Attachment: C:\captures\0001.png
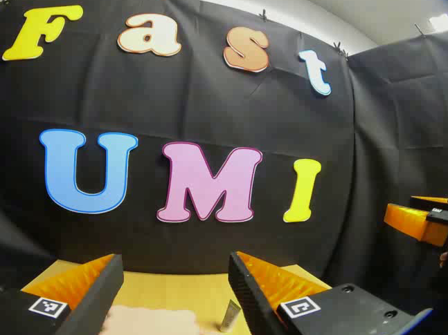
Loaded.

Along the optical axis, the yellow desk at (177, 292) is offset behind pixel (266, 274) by 56.9 centimetres.
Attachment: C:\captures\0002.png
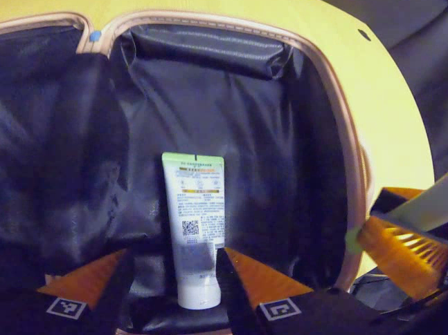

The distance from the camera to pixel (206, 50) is 19.7 centimetres.
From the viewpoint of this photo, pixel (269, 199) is 22.4 centimetres away.
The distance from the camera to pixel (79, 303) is 5.9 centimetres.
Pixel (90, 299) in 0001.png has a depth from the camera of 7.1 centimetres.
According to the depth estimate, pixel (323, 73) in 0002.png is 20.8 centimetres from the camera.
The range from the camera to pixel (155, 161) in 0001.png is 73.9 centimetres.
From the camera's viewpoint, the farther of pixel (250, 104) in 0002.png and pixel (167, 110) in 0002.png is pixel (250, 104) in 0002.png.
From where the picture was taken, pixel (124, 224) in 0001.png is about 72.3 centimetres away.
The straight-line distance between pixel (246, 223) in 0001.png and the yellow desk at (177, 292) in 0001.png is 39.8 centimetres.
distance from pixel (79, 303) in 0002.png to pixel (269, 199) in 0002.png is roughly 19.5 centimetres
